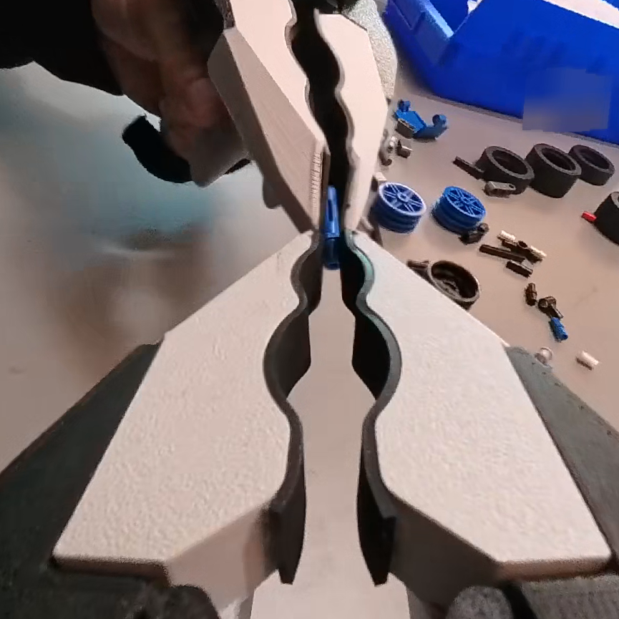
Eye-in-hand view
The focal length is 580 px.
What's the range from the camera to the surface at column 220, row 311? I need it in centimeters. Roughly 10.3cm.
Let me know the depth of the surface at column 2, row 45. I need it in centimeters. Roughly 26.2cm.
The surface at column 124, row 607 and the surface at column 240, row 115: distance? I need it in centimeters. Roughly 13.5cm.
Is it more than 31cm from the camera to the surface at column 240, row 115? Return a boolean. False
